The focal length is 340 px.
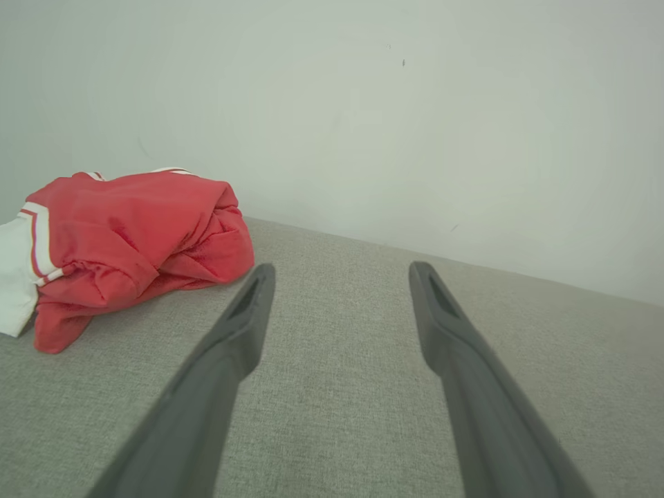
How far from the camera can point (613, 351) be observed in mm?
350

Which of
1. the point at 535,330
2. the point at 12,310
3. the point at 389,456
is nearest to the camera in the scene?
the point at 389,456

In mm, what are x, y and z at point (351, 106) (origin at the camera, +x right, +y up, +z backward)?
(33, 232, -550)

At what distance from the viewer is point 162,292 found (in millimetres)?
276

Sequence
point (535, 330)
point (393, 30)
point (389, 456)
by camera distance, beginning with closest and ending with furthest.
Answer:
point (389, 456)
point (535, 330)
point (393, 30)

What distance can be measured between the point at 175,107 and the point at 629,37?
0.732 meters

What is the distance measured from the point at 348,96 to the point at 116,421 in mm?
520

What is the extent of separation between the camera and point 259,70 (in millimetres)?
531

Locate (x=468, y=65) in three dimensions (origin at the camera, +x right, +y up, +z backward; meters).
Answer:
(0.216, 0.289, -0.523)

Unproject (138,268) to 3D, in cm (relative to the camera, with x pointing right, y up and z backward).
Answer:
(-13.0, -1.3, -22.6)

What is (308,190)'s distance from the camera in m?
0.607

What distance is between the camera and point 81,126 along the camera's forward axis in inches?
22.28

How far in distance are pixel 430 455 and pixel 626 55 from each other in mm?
677

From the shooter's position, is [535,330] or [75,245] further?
[535,330]

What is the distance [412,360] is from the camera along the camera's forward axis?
0.895 feet

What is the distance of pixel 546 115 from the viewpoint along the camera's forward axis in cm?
55.1

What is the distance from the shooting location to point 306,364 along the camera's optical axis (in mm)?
249

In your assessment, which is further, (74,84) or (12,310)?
(74,84)

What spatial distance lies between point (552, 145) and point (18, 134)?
0.927 metres

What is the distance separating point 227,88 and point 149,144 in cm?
17.0

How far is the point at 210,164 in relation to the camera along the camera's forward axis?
59.0cm

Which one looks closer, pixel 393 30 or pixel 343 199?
pixel 393 30

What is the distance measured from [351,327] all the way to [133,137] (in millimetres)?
520
